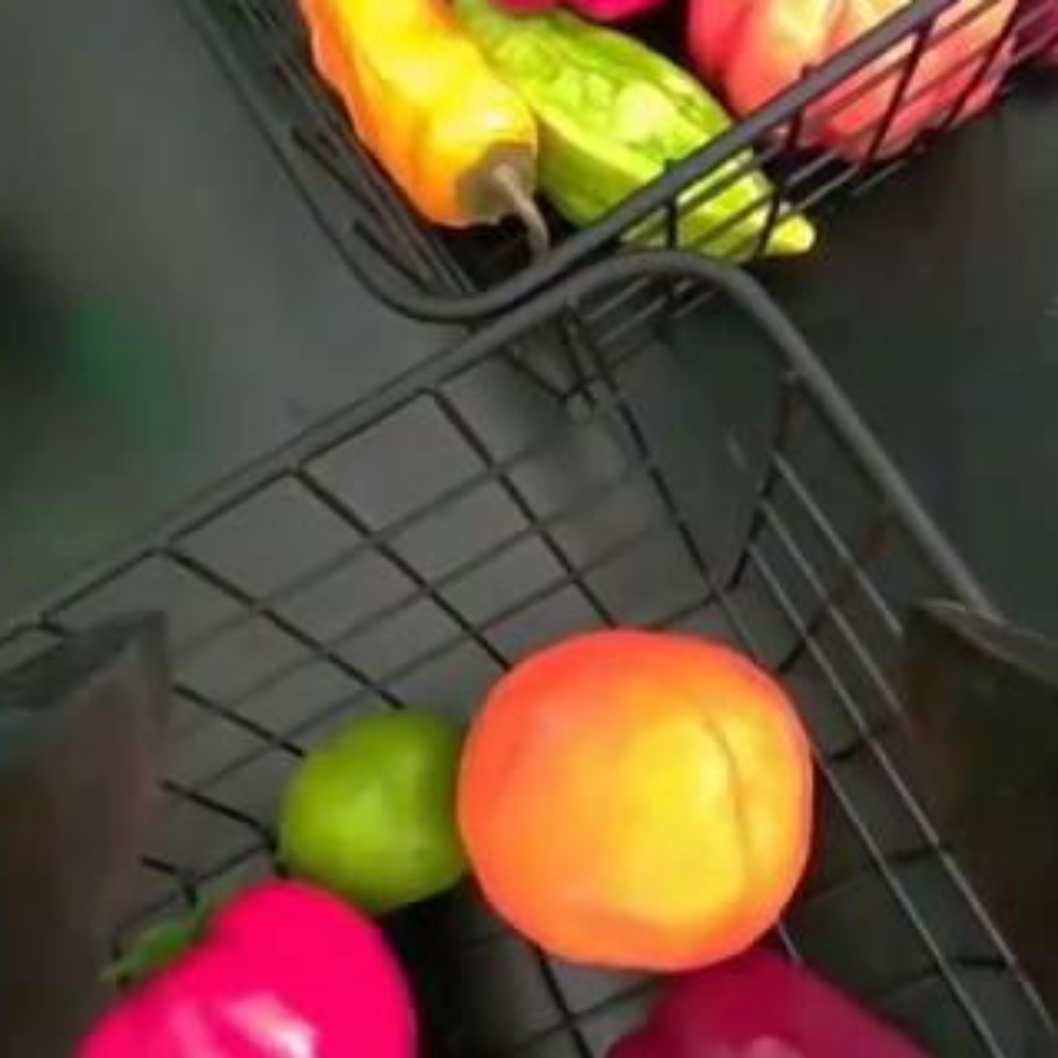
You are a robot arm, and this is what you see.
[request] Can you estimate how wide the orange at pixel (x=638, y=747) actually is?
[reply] ~7.3 cm
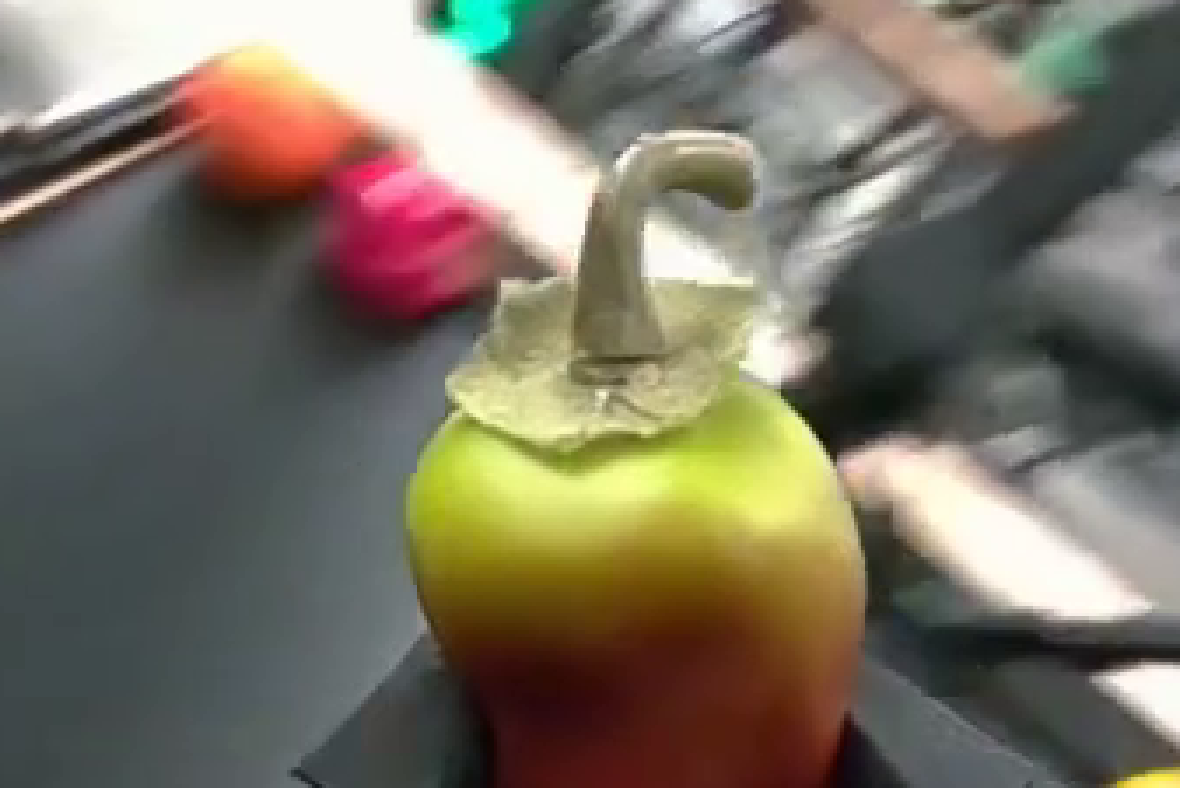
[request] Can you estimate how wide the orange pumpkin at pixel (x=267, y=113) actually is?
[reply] ~8.1 cm
